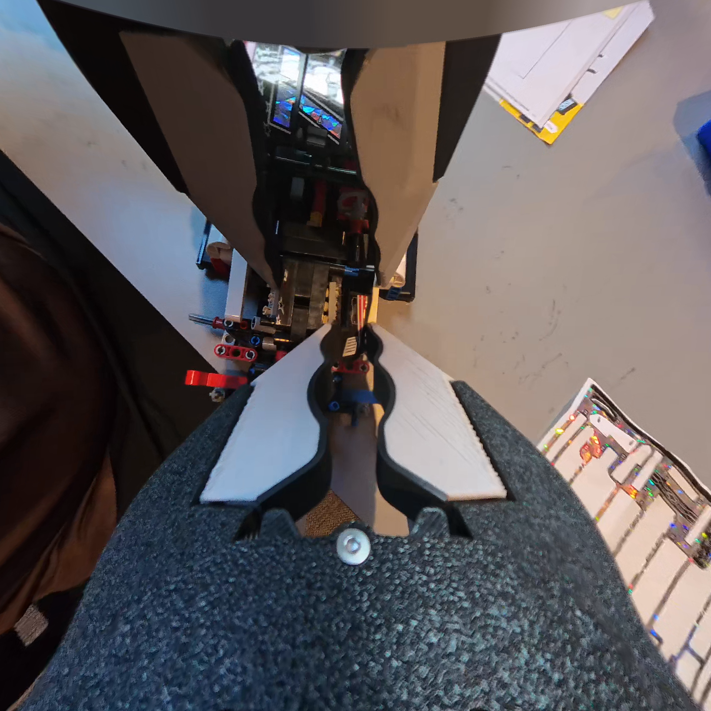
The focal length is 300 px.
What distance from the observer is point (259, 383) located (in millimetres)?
96

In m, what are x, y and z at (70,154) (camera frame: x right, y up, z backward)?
(-0.185, 0.130, -0.194)

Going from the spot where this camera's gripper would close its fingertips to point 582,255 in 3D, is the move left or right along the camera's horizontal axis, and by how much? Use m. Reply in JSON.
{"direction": "right", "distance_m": 0.178}

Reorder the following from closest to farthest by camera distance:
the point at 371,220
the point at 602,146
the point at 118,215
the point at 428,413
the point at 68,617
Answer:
the point at 428,413 < the point at 371,220 < the point at 118,215 < the point at 602,146 < the point at 68,617

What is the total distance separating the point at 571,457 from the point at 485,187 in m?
0.209

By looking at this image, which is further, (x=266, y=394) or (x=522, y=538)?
(x=266, y=394)

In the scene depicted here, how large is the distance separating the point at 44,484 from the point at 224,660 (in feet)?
0.846

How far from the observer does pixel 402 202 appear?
0.107 m

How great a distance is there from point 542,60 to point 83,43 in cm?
33.7

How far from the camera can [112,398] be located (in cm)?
25.2

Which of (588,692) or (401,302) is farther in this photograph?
(401,302)

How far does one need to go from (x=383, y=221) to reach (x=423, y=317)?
108mm

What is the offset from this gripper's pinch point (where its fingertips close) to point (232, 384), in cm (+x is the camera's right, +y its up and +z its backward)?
(-7.4, -3.2, -2.8)

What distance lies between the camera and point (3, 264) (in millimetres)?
216

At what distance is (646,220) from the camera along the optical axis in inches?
9.67

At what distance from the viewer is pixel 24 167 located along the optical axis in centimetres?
18.9

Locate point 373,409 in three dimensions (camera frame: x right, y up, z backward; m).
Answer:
(0.012, -0.036, -0.199)

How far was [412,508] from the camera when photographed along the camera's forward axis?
0.234 feet

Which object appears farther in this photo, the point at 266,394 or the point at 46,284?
the point at 46,284

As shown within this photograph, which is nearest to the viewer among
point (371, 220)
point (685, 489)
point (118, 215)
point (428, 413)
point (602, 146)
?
point (428, 413)

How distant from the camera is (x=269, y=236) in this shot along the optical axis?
0.121 m

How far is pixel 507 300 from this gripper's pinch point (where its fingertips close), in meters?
0.135

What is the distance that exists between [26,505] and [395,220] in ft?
0.938

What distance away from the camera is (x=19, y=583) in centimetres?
23.3

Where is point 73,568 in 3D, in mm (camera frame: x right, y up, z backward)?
(-241, -183, -255)

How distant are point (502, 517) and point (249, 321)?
0.147 meters

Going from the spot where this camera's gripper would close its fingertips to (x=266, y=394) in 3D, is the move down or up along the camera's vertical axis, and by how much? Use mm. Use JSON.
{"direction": "down", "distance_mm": 26}
